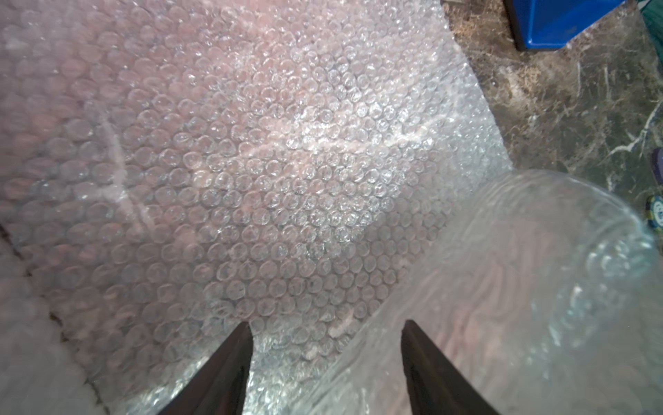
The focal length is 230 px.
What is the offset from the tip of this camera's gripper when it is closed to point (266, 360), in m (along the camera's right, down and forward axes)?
(-0.034, 0.033, 0.036)

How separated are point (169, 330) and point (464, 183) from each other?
21.6 centimetres

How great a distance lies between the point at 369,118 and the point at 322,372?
15.7 cm

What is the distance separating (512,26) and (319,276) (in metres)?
0.286

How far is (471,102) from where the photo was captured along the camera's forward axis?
0.652 feet

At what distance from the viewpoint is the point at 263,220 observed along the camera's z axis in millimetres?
138

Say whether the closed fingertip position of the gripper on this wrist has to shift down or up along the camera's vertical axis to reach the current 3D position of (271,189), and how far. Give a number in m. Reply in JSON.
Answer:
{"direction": "up", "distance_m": 0.057}

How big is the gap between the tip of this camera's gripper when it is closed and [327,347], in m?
0.057

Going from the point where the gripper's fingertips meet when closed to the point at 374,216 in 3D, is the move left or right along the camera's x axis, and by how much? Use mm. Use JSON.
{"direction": "right", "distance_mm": 33}

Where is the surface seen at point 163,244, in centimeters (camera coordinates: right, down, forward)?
(-8.5, 2.1, 12.2)

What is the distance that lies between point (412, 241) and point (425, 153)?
6.3cm

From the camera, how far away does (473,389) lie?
6.2cm

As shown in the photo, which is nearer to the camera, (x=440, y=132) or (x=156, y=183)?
(x=156, y=183)

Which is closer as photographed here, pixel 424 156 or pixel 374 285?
pixel 374 285

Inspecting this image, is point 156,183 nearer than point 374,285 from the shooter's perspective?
Yes

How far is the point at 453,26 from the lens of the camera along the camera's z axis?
0.668 feet

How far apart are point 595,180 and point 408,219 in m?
0.234

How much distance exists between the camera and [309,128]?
15.2 cm

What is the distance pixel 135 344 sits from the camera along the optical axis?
114 mm

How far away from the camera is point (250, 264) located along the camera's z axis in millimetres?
132

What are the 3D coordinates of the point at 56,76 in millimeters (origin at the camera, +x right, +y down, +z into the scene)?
(-134, -58, 115)

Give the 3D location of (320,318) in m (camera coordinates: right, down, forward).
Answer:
(-0.003, 0.067, 0.143)

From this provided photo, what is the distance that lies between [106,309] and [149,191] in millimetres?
56

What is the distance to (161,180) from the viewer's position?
0.124 metres

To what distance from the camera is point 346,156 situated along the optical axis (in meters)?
0.156
